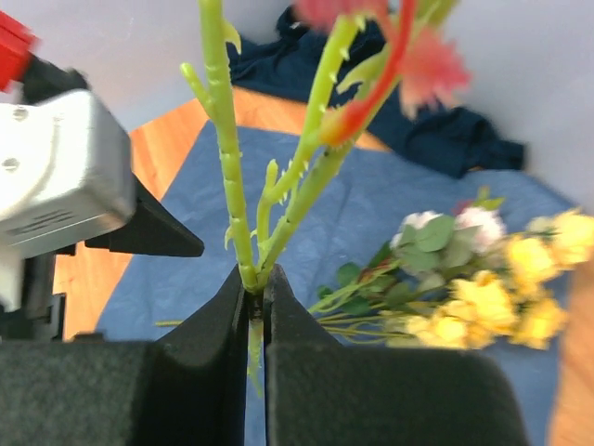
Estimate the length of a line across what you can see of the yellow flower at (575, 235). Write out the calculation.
Actual size ~ 5.0 cm
Endpoints: (563, 266), (583, 215)
Apparent size = sqrt((583 - 563)**2 + (266 - 215)**2) = 55 px
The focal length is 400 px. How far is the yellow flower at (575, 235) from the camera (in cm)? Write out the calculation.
Distance = focal length * actual size / apparent size = 400 * 5.0 / 55 = 36.4 cm
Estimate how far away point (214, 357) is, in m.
0.064
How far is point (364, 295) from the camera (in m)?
0.456
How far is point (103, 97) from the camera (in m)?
0.653
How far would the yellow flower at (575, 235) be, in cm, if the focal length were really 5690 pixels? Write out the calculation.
Distance = focal length * actual size / apparent size = 5690 * 5.0 / 55 = 517.3 cm
